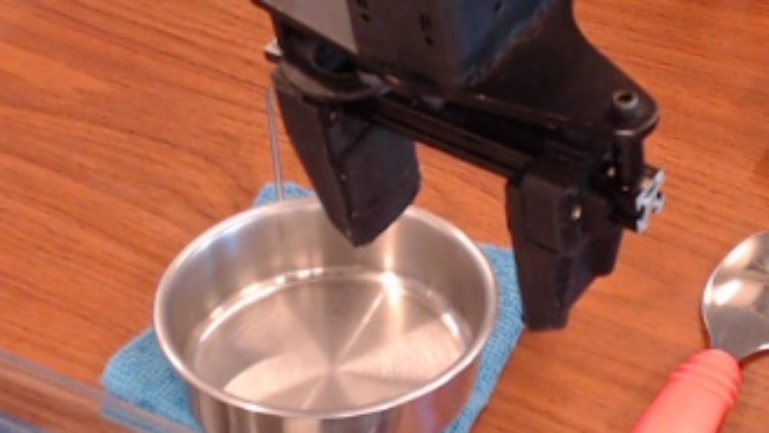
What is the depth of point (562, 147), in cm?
28.1
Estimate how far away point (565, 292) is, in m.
0.300
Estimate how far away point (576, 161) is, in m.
0.281
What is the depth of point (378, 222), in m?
0.348
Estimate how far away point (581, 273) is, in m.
0.317
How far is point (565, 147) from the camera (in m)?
0.281
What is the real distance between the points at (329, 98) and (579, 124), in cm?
6.9
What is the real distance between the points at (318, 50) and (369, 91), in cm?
1.5
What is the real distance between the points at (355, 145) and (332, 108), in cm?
1.6
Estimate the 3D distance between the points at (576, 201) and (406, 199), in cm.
8.1
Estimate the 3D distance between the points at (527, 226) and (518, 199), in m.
0.007
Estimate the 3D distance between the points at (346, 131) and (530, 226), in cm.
5.8
